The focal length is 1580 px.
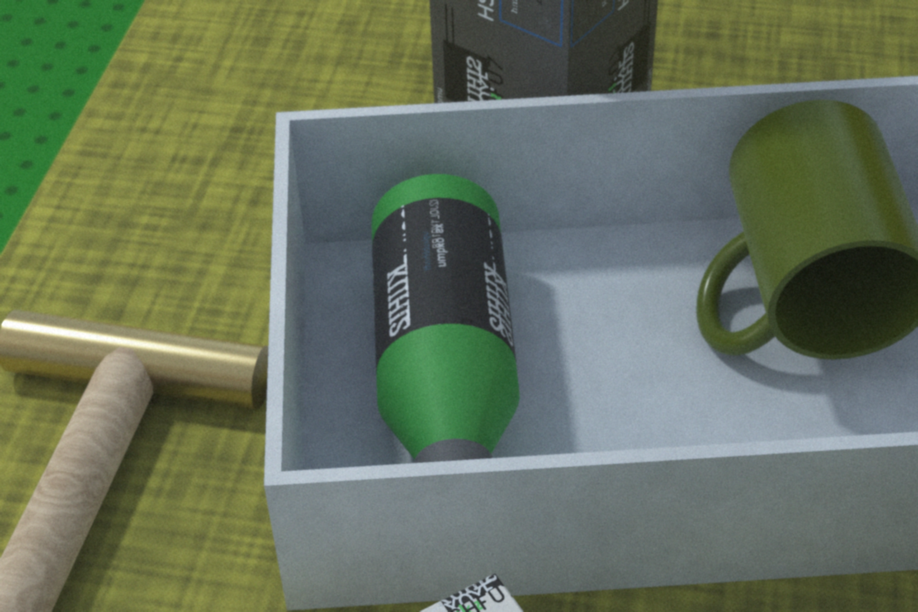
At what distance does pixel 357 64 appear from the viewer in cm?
81.7

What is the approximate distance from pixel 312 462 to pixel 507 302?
0.332 feet

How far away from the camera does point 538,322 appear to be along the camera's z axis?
68.1 cm

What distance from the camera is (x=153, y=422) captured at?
0.651m

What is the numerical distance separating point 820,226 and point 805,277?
0.223 feet

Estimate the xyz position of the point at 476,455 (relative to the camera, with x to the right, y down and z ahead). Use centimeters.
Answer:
(0.6, 5.5, 57.9)

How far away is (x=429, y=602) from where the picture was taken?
586mm

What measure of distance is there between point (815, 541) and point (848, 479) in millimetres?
37

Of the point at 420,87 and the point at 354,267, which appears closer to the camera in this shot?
the point at 354,267

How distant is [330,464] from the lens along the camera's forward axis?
0.629 m

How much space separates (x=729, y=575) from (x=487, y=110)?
22.0 centimetres

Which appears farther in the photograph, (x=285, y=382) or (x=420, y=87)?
(x=420, y=87)

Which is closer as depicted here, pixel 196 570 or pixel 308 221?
pixel 196 570

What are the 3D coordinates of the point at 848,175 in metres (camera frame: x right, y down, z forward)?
(0.152, -0.051, 0.616)

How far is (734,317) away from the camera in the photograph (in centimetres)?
68.0

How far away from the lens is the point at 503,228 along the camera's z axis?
72.0 cm

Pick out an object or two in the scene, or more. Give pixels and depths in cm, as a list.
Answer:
- bottle (442, 319): 60.7 cm

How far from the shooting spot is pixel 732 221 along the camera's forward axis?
0.722 meters
